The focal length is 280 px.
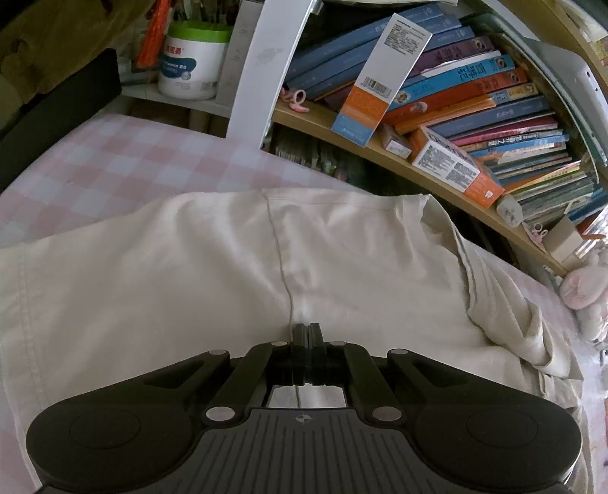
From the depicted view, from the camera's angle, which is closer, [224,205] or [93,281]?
[93,281]

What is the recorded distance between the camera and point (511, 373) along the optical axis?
21.5 cm

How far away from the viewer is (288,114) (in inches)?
10.61

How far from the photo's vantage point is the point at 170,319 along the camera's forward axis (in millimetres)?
147

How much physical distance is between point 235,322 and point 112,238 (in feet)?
0.340

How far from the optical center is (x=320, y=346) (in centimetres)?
10.8

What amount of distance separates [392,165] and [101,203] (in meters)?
0.292

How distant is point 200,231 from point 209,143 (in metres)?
0.122

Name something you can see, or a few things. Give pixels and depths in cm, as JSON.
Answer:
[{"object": "white post", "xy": [266, 72], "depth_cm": 21.9}, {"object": "cream garment", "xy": [236, 262], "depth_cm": 18.7}, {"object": "green lid", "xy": [199, 32], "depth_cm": 22.9}, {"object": "curved wooden bookshelf", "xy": [417, 173], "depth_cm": 30.3}]

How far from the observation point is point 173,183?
210 millimetres

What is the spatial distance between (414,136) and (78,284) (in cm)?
36.3

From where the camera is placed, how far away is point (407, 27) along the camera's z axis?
0.584 ft

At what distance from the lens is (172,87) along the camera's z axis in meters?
0.277

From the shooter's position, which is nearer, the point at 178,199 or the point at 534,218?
the point at 178,199

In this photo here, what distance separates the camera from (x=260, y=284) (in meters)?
0.184

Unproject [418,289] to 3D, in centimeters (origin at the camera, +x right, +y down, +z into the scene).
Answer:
(10.0, 2.4, 23.6)

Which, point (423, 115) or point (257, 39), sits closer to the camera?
point (257, 39)

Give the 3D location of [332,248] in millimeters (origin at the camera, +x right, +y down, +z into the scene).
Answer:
(22, -11, 228)
